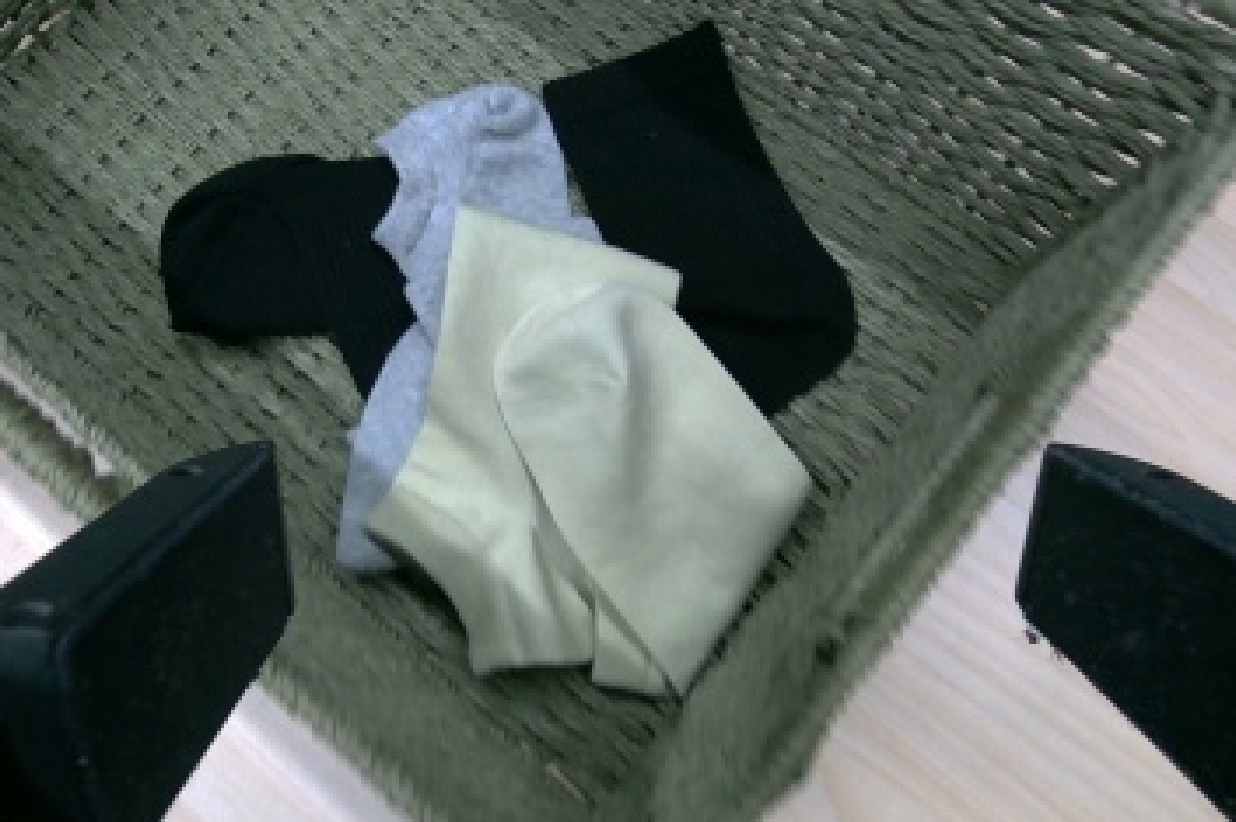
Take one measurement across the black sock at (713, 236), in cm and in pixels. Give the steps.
Real size ≈ 14.7 cm
Edges: (621, 62), (796, 393)
Size in the image = √((796 - 621)² + (393 - 62)²) = 374 px
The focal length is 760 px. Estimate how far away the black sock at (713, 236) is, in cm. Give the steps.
Distance from the camera = focal length · real size / size in the image = 760 · 14.7 / 374 = 29.9 cm
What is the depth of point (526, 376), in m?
0.250
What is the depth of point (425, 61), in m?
0.314
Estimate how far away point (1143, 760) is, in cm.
25.0
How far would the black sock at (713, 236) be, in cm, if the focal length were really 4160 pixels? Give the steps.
Distance from the camera = focal length · real size / size in the image = 4160 · 14.7 / 374 = 163.5 cm
